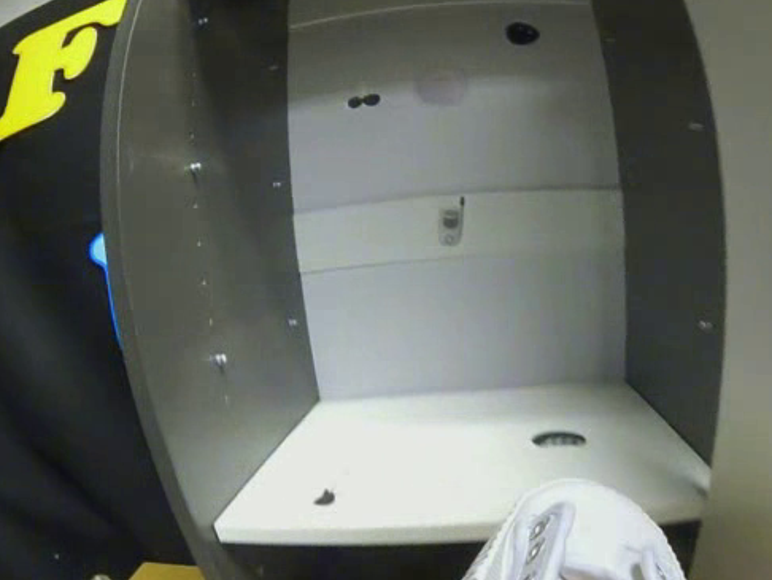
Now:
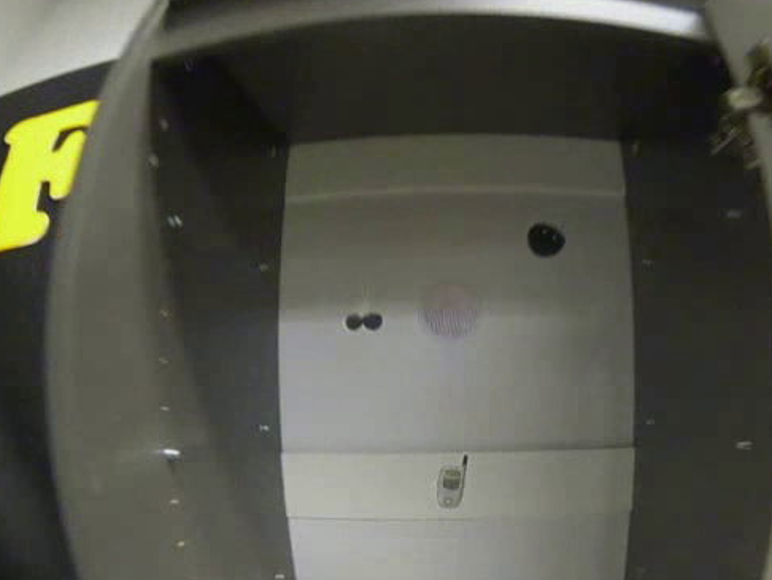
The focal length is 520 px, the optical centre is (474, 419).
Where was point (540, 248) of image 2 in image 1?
[518, 39]
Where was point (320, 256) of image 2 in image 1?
[321, 61]
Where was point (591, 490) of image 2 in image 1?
[583, 224]
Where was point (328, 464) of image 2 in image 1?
[335, 218]
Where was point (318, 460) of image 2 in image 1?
[326, 215]
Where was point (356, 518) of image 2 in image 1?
[365, 269]
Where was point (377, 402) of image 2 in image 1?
[379, 163]
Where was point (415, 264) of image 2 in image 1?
[406, 51]
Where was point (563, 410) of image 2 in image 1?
[550, 161]
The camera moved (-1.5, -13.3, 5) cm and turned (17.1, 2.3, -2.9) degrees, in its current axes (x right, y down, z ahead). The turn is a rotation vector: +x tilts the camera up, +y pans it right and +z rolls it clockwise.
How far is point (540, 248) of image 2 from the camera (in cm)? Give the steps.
Same point in image 1: (518, 39)
Lens distortion: too large to triangulate
Estimated depth: about 45.2 cm
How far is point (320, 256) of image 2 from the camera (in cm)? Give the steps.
Same point in image 1: (321, 61)
Lens distortion: too large to triangulate
Estimated depth: about 44.7 cm
